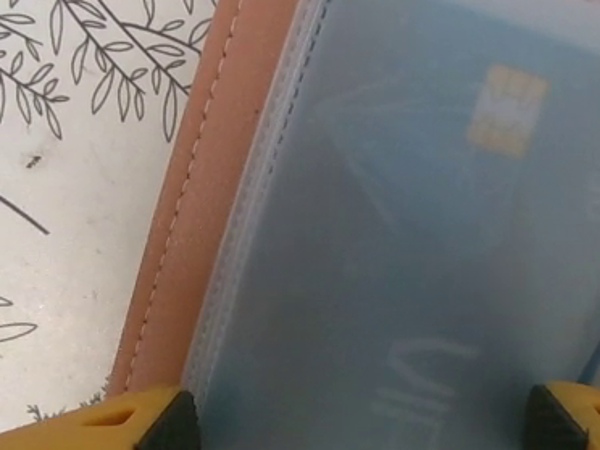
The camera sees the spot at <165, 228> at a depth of 10.0cm.
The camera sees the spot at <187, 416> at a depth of 9.2cm.
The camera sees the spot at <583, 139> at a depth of 8.5cm.
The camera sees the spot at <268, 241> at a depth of 9.2cm.
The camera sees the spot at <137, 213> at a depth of 10.1cm.
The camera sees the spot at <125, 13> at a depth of 9.6cm.
